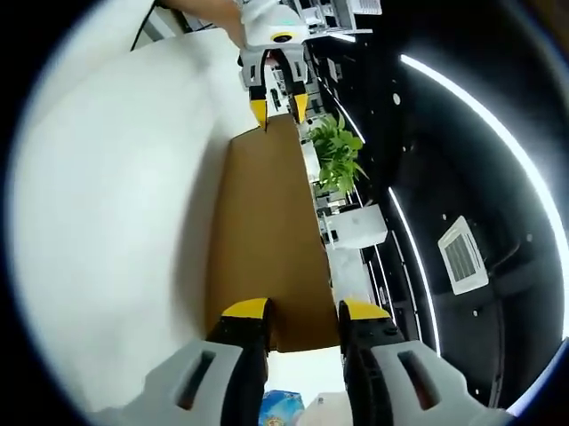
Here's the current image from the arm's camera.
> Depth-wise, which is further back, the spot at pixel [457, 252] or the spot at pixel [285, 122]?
the spot at pixel [457, 252]
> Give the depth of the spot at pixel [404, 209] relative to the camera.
380.8 centimetres
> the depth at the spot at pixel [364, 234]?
568.7 centimetres
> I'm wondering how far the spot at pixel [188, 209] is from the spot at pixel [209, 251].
4.4 centimetres
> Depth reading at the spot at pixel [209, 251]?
16.2 centimetres
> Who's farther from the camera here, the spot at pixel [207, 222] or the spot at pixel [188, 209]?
the spot at pixel [207, 222]
